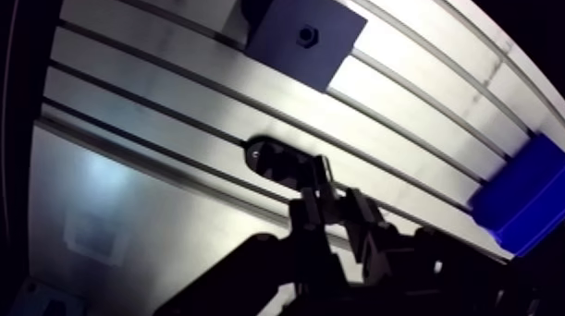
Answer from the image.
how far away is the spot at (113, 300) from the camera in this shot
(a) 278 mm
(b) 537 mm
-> (b) 537 mm
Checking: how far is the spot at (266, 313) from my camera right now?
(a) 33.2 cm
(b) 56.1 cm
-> (b) 56.1 cm
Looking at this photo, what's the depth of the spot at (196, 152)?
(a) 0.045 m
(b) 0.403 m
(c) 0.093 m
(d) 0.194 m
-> (b) 0.403 m
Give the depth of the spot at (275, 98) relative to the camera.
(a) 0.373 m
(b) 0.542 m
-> (a) 0.373 m
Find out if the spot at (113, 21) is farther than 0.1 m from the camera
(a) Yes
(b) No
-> (a) Yes
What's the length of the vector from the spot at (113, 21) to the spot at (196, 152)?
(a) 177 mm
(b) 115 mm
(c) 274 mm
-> (a) 177 mm
